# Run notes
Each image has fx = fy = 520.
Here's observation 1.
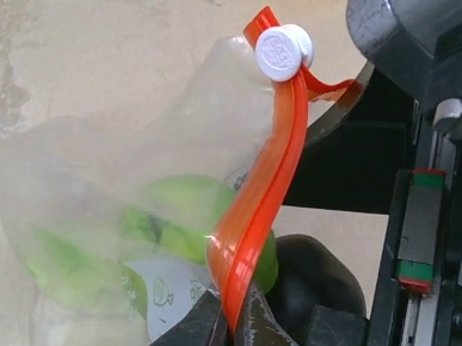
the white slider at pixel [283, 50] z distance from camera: 15.4 centimeters
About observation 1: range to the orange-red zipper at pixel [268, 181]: 13.3 centimeters
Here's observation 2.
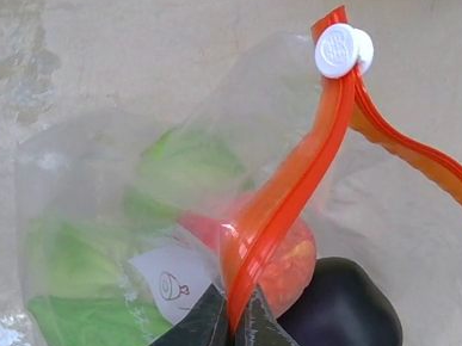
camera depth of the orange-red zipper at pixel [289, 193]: 13.2 centimeters
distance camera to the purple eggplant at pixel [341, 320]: 23.9 centimeters
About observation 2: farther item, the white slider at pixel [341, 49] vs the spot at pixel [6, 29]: The spot at pixel [6, 29]
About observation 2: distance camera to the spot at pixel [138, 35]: 39.3 centimeters
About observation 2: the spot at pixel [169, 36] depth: 39.5 centimeters
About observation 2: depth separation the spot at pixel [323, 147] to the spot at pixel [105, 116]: 23.8 centimeters
